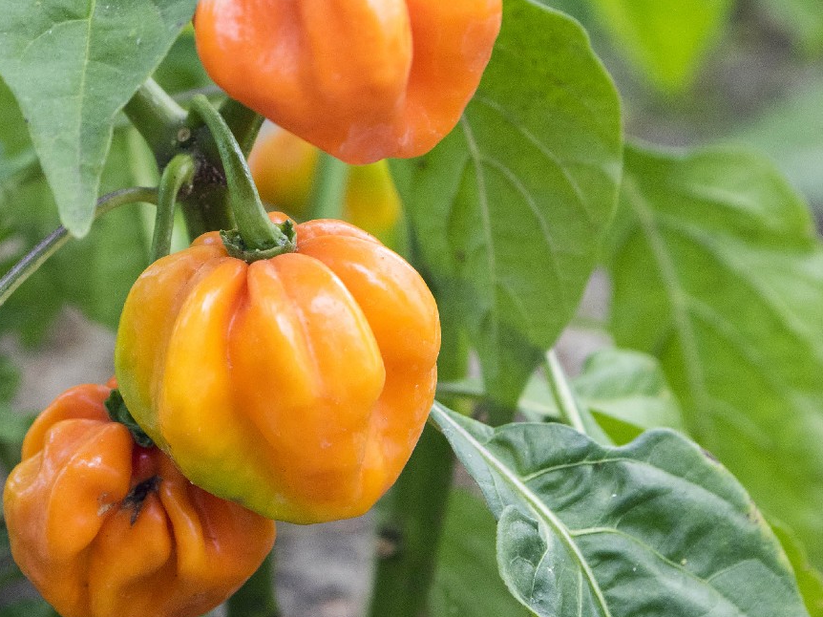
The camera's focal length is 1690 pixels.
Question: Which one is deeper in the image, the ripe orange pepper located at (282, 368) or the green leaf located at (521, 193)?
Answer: My answer is the green leaf.

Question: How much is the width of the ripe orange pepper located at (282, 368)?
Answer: Close to 1.6 in.

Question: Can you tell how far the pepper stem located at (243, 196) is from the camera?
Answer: Around 8.6 in.

